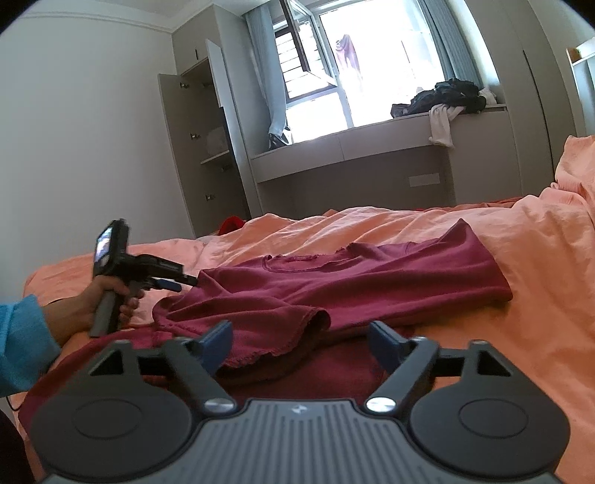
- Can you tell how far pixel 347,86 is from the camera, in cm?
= 222
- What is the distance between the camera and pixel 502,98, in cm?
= 114
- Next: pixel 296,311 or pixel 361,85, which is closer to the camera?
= pixel 296,311
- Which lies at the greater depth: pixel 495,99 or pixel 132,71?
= pixel 132,71
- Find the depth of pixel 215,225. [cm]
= 229
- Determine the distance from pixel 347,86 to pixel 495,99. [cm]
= 145
